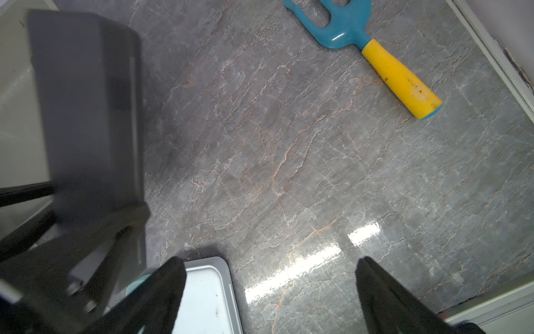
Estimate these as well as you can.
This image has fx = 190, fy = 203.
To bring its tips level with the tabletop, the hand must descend fifteen centimetres.
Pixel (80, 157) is fourteen centimetres above the tabletop.
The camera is twenty-five centimetres above the tabletop.
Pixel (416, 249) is zero centimetres above the tabletop.
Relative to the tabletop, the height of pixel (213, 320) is three centimetres.
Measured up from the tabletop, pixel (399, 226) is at zero centimetres.
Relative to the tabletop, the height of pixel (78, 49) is fifteen centimetres.
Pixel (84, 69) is fifteen centimetres above the tabletop.
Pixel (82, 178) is fourteen centimetres above the tabletop.
